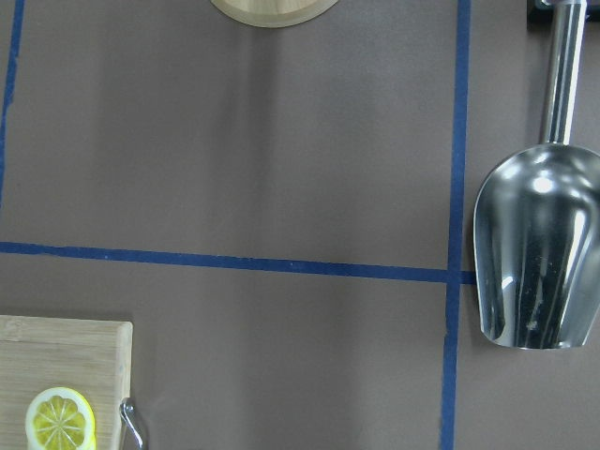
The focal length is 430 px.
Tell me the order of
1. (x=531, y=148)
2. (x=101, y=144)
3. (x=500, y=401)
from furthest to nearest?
1. (x=101, y=144)
2. (x=500, y=401)
3. (x=531, y=148)

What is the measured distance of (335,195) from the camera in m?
0.354

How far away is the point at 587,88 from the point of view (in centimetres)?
33.4

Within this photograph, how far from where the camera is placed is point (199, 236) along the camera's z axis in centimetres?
36.7

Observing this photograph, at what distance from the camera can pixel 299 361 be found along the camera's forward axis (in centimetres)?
34.8

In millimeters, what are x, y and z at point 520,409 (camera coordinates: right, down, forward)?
(165, 139, 324)

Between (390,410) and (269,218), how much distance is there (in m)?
0.178

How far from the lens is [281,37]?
36.9 centimetres

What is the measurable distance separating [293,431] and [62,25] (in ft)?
1.355

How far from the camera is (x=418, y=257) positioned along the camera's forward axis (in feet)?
1.121

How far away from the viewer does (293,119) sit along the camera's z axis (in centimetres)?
36.2

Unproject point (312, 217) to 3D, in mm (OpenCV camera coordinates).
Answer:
(9, -5, 355)

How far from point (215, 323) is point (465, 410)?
20.7cm

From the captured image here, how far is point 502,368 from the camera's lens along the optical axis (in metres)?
0.328

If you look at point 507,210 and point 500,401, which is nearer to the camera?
point 507,210

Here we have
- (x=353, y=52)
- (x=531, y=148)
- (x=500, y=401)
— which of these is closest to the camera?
(x=531, y=148)

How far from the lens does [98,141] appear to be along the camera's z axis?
38.5 centimetres

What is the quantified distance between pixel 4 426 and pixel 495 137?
466 millimetres

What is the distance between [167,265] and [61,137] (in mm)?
155

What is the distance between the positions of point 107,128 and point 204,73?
0.329 ft

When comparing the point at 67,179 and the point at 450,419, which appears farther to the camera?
the point at 67,179

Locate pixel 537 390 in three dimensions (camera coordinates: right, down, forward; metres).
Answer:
(0.177, 0.125, 0.323)
